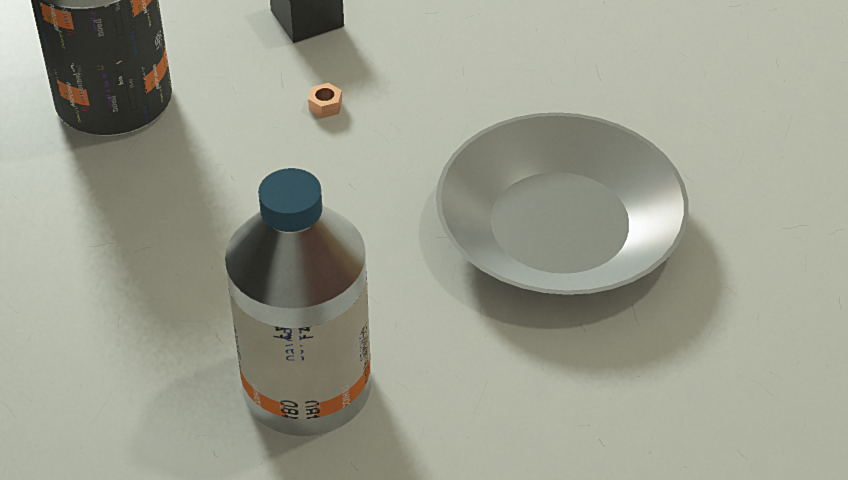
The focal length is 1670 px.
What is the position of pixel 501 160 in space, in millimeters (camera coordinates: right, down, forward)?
(47, -48, 1004)

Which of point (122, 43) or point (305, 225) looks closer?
point (305, 225)

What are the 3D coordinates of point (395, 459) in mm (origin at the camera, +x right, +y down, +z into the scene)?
(-15, 114, 872)

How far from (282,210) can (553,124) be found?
275mm

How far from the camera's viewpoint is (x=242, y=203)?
99.7cm

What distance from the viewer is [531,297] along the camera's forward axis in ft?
3.106

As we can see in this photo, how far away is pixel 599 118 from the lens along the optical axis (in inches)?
39.85

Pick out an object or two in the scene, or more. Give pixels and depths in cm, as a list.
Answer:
- bottle (300,309): 80.6 cm
- nut (325,94): 105.5 cm

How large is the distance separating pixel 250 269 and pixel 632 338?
0.235m

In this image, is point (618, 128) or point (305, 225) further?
point (618, 128)

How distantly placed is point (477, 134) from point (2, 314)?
29.6cm

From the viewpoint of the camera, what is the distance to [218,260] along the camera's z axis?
96.6cm

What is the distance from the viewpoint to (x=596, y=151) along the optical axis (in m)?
1.008

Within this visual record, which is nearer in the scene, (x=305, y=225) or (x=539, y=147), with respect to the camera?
(x=305, y=225)

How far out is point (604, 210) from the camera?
987mm

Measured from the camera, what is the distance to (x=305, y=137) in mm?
1035

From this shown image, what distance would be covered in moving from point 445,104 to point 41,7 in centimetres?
25.5

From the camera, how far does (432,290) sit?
3.118 ft
